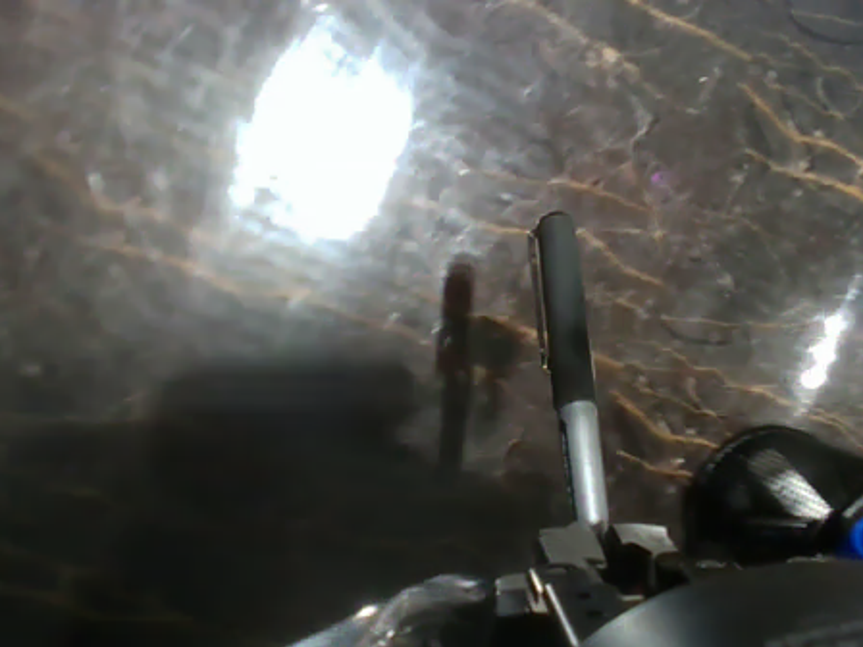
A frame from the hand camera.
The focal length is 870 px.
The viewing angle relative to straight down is 11 deg.
